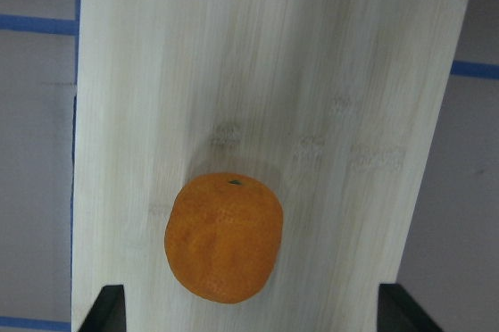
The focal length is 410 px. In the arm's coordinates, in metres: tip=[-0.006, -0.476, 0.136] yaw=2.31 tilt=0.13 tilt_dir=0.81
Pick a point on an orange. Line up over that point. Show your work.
Orange: at (222, 242)
Going straight down, the gripper lands at: (237, 218)
Error right in the picture ≈ -0.009 m
Error up in the picture ≈ -0.012 m
Picture right, in the arm's axes = (cos(yaw), sin(yaw)) = (cos(2.31), sin(2.31)) = (-0.674, 0.739)
Picture up, in the arm's axes = (-sin(yaw), cos(yaw)) = (-0.739, -0.674)
Move = error right · picture right + error up · picture up = -0.009 · (-0.674, 0.739) + (-0.012) · (-0.739, -0.674) = (0.015, 0.001) m
Goal = tip + move = (-0.006, -0.476) + (0.015, 0.001) = (0.009, -0.475) m
Length of the move = √(0.015² + 0.001²) = 0.015 m
Lined up before moving (within 0.02 m)? 0.015 < 0.02, so yes
